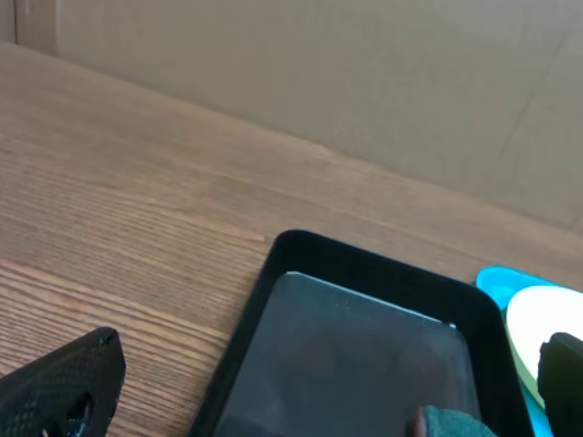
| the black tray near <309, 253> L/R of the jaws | left |
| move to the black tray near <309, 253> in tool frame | left 1.9 cm, down 12.6 cm, forward 23.2 cm |
